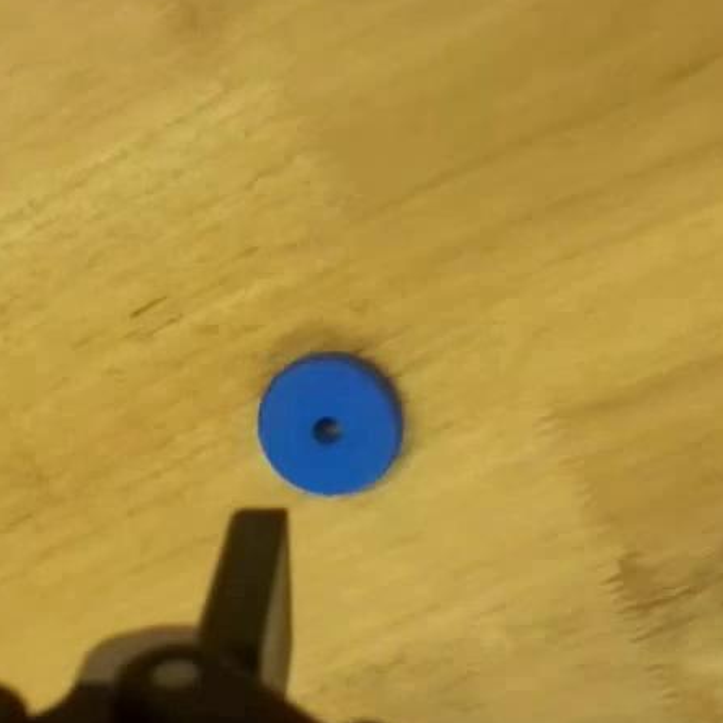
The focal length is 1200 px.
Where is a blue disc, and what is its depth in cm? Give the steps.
Location: (332, 405)
Edges: (258, 425), (402, 425)
Apparent size = 402 - 258 = 144 px
Real size ≈ 3.8 cm
Distance from the camera = focal length × real size / apparent size = 1200 × 3.8 / 144 = 31.7 cm
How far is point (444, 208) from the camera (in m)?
0.300
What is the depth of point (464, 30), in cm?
28.7
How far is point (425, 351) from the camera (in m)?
0.312
